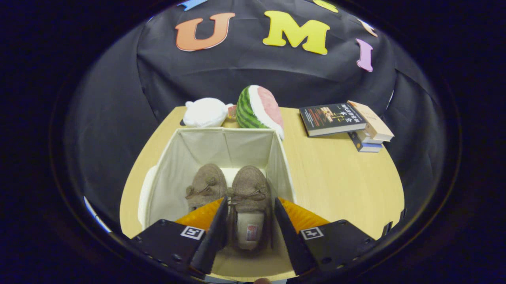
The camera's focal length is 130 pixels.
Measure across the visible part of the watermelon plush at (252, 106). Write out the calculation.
True span ≈ 14.6 cm
Opposite edges: (237, 102), (281, 115)
Apparent span = √((281 - 237)² + (115 - 102)²) = 46 px
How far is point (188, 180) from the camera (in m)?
0.24
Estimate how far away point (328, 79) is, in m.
0.56
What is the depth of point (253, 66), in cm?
53.3
